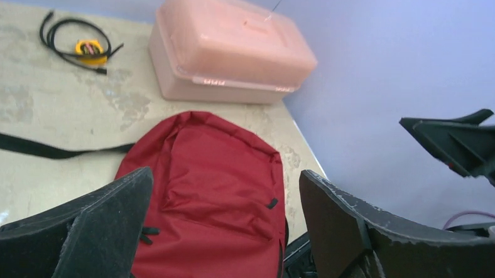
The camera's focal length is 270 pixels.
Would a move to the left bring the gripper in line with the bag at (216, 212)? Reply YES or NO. YES.
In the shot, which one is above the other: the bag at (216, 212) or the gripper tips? The gripper tips.
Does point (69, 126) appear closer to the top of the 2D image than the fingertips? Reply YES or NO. YES.
